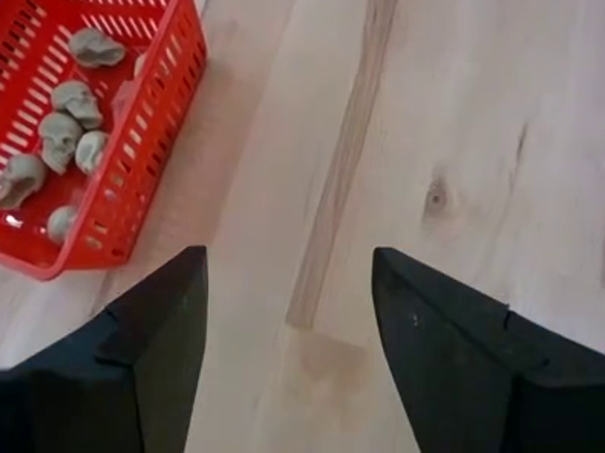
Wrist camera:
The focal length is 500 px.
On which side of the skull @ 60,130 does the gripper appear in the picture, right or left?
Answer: Right.
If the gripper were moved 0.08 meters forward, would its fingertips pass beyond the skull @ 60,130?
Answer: No.
